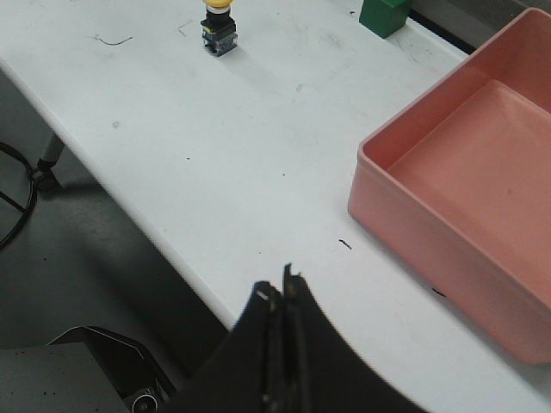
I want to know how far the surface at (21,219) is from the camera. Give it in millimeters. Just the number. 1152
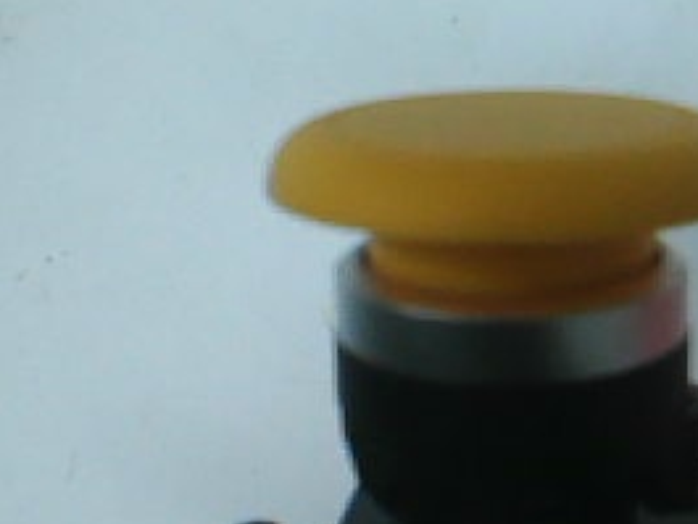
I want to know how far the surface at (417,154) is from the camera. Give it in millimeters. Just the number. 96
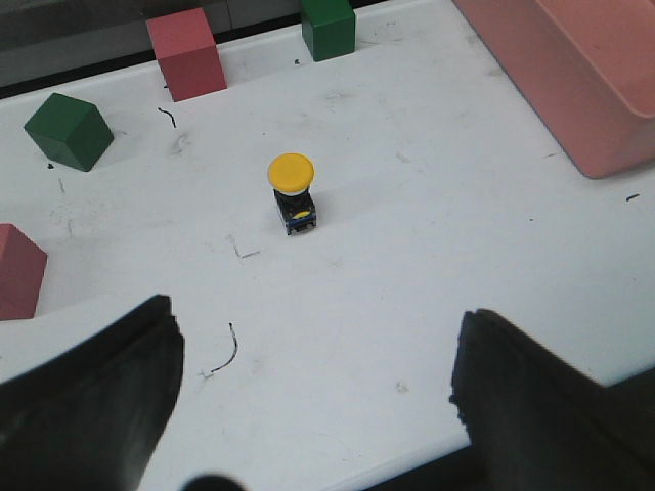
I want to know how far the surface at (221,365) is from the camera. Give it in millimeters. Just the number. 398
